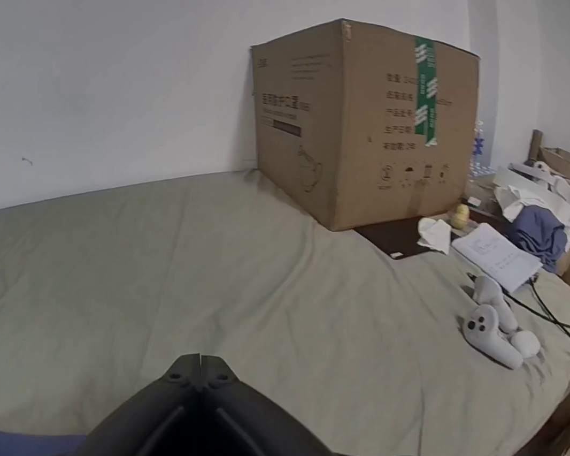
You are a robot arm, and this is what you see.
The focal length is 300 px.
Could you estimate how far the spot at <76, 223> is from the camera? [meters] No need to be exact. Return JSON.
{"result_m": 0.73}
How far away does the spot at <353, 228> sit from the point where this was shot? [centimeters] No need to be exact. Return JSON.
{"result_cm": 79}
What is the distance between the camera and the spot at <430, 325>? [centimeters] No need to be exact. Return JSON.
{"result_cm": 48}
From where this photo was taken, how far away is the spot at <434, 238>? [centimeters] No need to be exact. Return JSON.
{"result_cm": 73}
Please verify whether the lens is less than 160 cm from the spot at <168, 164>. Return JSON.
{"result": true}
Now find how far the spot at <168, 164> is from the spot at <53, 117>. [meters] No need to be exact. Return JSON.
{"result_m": 0.49}
